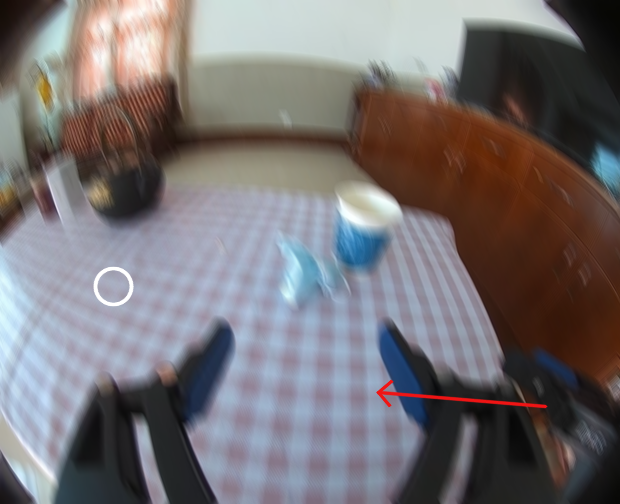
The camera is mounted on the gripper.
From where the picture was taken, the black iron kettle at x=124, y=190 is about 27 cm away.
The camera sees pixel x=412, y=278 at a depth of 28 cm.
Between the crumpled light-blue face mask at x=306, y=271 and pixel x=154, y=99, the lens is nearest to the crumpled light-blue face mask at x=306, y=271.
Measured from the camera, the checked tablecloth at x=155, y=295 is 22 cm away.
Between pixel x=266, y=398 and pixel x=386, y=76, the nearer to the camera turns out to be pixel x=266, y=398.
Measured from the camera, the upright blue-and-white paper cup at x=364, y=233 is 23 cm away.
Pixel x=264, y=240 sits 31 cm from the camera.
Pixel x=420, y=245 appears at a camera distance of 34 cm.
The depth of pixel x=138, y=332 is 19 cm.
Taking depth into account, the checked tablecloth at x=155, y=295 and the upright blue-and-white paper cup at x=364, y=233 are 23 cm apart.
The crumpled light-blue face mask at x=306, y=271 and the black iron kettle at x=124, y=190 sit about 30 cm from each other.
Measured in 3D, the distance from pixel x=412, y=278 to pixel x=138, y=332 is 32 cm.
